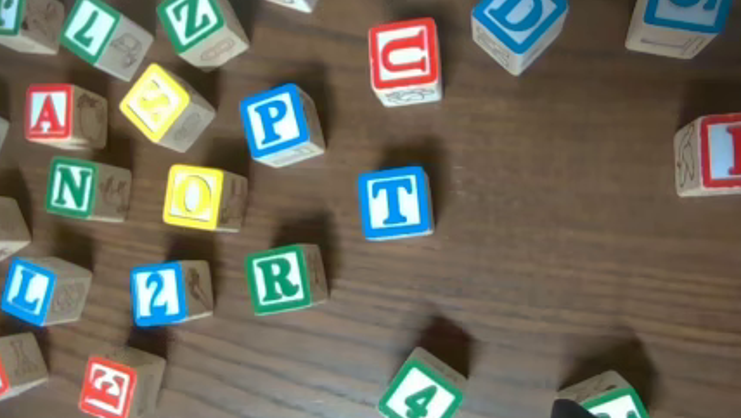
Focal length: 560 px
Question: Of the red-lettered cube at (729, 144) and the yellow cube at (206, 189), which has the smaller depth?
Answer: the red-lettered cube

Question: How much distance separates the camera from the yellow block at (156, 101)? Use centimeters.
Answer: 28.3cm

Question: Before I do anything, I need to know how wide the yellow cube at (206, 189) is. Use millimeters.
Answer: 39mm

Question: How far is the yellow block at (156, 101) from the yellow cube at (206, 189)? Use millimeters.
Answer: 54mm

